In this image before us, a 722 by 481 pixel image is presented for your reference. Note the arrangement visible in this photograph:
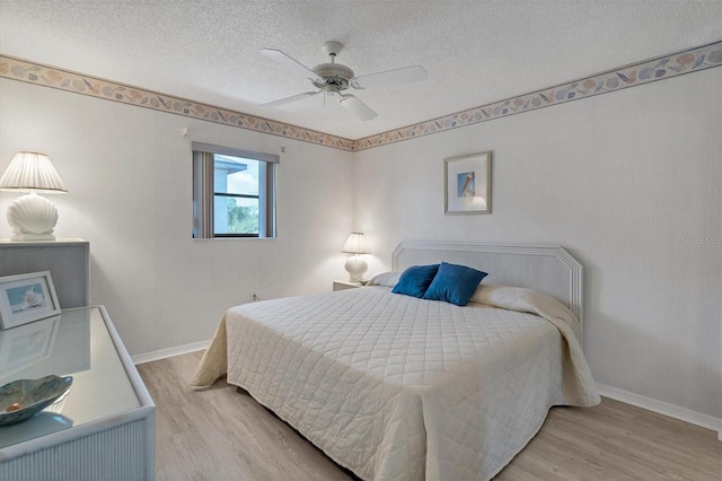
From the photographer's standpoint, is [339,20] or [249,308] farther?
[249,308]

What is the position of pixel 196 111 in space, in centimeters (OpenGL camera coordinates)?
(-161, 127, -345)

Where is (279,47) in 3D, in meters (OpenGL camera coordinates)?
(-0.55, 1.30, -2.37)

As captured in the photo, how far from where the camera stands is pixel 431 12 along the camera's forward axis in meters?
1.98

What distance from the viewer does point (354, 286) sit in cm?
416

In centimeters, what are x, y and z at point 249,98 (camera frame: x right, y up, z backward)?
(-105, 133, -331)

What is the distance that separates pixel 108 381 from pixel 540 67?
3120 mm

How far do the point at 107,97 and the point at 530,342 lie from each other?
375 centimetres

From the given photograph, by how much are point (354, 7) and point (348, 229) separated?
3.10m

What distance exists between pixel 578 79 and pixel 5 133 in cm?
437

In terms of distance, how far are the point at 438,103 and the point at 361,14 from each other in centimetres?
156

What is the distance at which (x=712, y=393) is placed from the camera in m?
2.29

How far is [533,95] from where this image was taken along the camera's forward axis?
3.10 m

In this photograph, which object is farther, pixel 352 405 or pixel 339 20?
pixel 339 20

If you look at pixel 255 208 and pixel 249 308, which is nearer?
pixel 249 308

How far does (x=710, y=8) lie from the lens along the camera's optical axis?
193 cm

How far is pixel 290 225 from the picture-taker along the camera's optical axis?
166 inches

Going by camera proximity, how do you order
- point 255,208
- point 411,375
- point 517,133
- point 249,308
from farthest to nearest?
point 255,208
point 517,133
point 249,308
point 411,375

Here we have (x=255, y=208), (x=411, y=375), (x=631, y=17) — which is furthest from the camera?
(x=255, y=208)

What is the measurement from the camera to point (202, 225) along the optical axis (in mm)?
3531

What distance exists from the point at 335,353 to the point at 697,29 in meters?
2.89

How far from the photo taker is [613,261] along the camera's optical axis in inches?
105

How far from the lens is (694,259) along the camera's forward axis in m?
2.35
